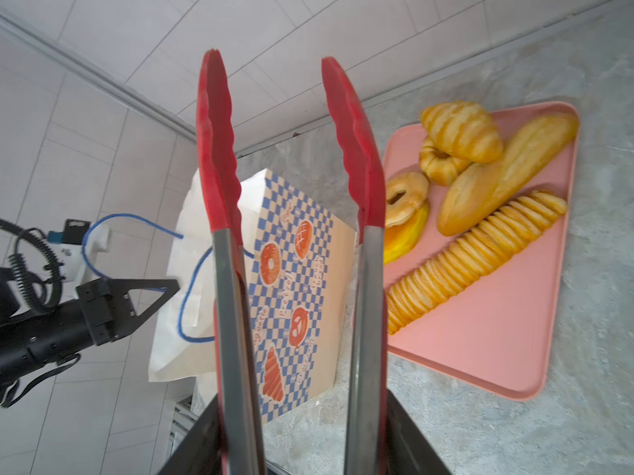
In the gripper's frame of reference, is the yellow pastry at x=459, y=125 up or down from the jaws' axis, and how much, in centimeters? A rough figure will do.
Up 5 cm

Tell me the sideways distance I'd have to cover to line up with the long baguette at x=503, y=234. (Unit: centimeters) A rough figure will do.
Right 26 cm

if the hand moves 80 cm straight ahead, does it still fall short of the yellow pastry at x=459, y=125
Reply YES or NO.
NO

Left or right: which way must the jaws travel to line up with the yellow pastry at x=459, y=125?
Right

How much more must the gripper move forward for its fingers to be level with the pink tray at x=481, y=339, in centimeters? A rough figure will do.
23 cm

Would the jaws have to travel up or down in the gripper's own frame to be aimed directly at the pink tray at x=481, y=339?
Down

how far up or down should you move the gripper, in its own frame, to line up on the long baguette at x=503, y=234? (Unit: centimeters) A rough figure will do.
Down 7 cm

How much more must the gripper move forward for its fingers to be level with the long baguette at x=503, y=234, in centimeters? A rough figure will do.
28 cm

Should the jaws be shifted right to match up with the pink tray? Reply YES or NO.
YES

